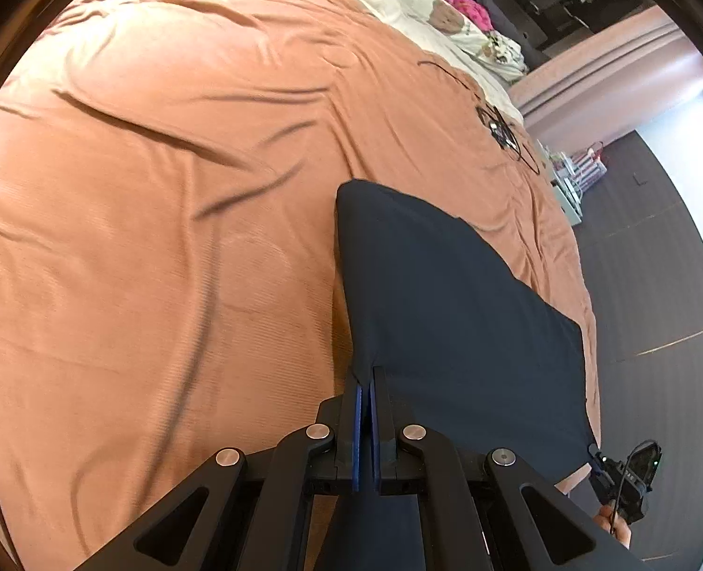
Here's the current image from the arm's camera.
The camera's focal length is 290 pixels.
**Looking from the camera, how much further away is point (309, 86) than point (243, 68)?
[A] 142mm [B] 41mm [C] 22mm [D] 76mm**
B

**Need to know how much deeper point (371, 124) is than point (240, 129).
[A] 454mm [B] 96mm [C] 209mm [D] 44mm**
B

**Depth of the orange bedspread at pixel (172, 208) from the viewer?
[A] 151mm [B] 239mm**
A

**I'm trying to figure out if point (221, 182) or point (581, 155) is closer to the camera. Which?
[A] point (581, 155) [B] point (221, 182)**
B

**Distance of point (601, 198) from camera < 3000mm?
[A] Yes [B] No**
A

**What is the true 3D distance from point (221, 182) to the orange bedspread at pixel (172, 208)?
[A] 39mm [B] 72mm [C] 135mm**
A

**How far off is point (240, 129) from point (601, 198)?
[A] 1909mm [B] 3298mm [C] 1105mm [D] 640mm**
A

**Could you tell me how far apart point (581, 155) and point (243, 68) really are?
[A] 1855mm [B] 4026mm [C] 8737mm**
A

